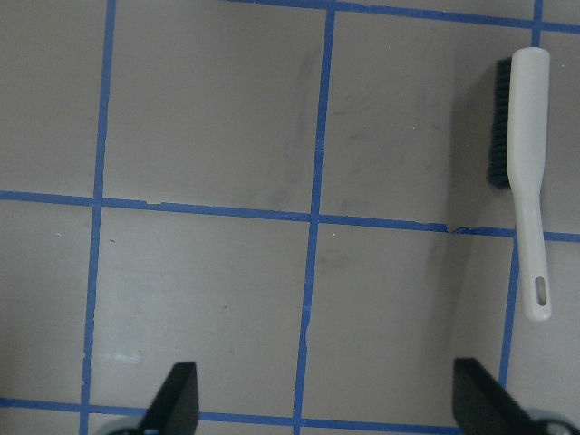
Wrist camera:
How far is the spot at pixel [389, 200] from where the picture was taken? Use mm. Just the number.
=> 480
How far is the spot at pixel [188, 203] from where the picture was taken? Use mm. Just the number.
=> 474
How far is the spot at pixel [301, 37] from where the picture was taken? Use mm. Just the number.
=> 469
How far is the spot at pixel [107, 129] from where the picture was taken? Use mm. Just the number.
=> 467
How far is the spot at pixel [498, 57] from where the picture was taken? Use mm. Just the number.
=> 476
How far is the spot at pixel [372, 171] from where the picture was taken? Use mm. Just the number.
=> 478
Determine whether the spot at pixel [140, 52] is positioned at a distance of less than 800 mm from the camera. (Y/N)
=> Y
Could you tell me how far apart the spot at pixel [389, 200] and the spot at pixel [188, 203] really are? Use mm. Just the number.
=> 228
